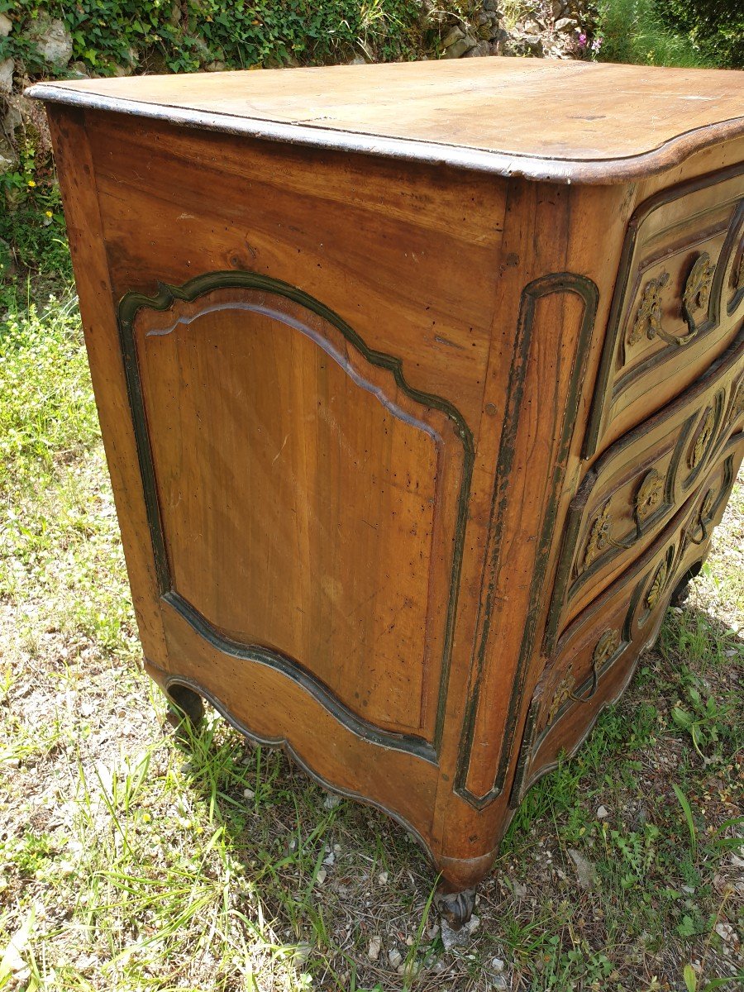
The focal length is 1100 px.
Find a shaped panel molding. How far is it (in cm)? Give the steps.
Location: (302, 498)
Edge pixels: (187, 283), (432, 760)
Size in the image = sqrt((432 - 187)**2 + (760 - 283)**2) = 536 px
True size ~ 55.0 cm
Depth = focal length * true size / size in the image = 1100 * 55.0 / 536 = 112.9 cm
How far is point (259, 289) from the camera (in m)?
1.035
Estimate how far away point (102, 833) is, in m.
1.411
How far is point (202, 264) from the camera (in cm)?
106.4
